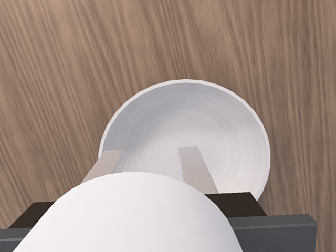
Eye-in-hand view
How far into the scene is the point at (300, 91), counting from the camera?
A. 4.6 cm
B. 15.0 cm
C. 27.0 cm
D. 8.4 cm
C
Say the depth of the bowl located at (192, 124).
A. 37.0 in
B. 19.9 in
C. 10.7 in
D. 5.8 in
C
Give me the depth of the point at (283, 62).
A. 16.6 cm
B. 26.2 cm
B
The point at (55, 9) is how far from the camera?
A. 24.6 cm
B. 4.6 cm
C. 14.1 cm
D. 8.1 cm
A
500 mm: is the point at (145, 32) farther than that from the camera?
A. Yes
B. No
B
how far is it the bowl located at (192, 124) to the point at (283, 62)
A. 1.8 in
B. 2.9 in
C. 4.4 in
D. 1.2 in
C
